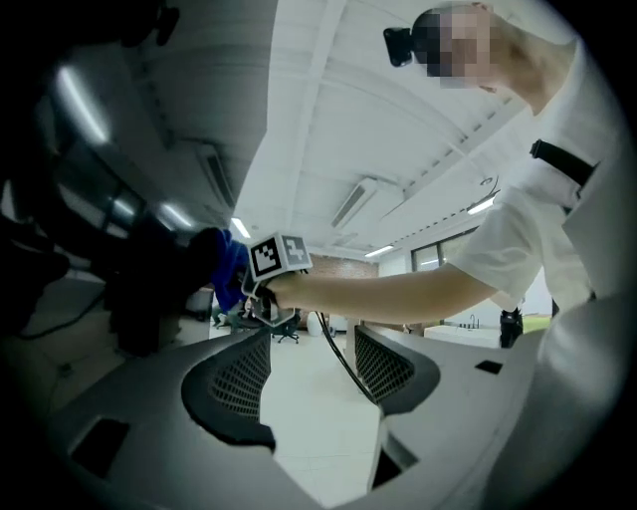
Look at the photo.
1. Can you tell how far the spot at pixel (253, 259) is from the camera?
25.0 cm
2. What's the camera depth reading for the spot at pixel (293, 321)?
357.7 cm
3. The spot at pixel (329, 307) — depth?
24.6 cm
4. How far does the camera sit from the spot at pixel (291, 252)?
25.4 cm
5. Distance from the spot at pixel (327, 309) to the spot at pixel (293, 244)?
13.0 cm
